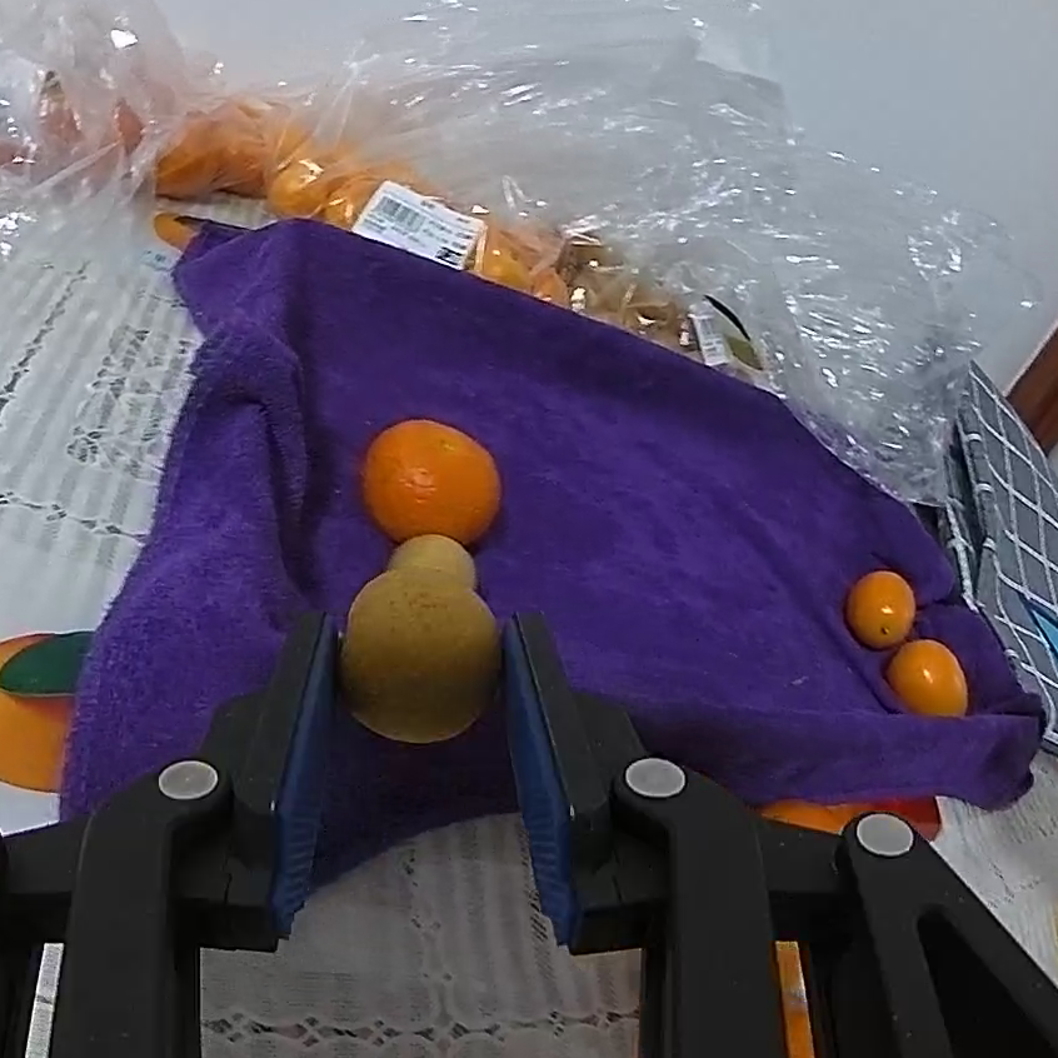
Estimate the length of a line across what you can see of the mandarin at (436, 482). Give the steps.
True size ≈ 4.1 cm
Edge pixels: (360, 478), (501, 486)
Size in pixels = sqrt((501 - 360)^2 + (486 - 478)^2) = 141 px
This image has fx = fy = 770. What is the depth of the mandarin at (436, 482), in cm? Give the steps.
Distance from the camera = focal length * true size / size in pixels = 770 * 4.1 / 141 = 22.4 cm
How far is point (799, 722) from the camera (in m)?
0.180
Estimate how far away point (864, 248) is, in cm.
36.3
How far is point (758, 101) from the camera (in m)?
0.430
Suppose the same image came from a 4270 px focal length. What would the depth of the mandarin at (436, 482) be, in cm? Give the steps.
Distance from the camera = focal length * true size / size in pixels = 4270 * 4.1 / 141 = 124.2 cm
